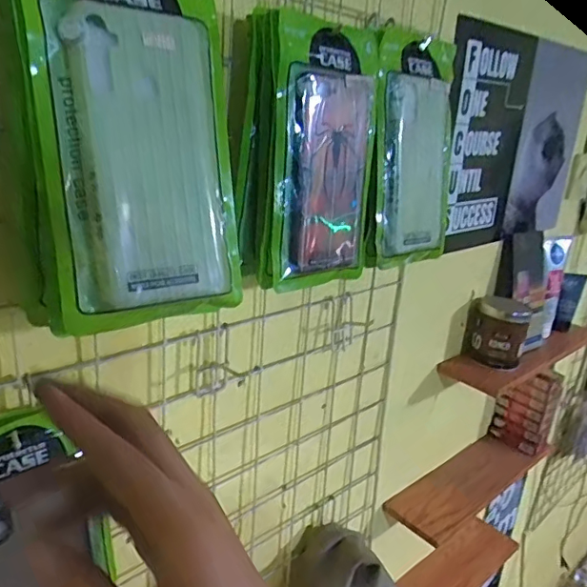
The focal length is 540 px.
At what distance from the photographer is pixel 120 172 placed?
29.6 centimetres

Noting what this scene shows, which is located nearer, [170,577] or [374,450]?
[170,577]

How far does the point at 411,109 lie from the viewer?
485 millimetres

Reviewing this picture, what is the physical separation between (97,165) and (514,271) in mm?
728

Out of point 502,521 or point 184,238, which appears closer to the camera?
point 184,238

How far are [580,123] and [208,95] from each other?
797mm

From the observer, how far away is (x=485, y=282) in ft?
2.716

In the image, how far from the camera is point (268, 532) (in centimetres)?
66.6

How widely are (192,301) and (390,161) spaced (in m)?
0.250

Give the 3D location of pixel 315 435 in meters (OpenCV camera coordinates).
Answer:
(0.028, 0.176, 0.662)

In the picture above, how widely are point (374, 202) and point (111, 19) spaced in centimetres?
27.2

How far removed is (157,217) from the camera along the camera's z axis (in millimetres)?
311

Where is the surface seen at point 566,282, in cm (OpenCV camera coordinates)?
(48.3, -1.9, 94.9)

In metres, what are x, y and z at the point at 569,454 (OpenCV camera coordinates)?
(0.758, 0.441, 1.475)

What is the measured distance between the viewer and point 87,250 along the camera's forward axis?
0.956 feet

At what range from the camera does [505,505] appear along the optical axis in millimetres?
1287

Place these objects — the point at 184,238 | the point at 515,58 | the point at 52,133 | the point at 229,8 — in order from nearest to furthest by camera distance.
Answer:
1. the point at 52,133
2. the point at 184,238
3. the point at 229,8
4. the point at 515,58

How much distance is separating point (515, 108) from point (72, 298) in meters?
0.678

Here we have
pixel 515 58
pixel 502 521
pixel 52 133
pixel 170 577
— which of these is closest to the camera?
pixel 170 577

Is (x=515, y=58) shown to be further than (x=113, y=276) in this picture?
Yes

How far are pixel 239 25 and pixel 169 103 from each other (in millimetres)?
143

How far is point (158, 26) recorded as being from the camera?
0.997 feet

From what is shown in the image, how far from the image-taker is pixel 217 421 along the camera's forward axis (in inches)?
21.03
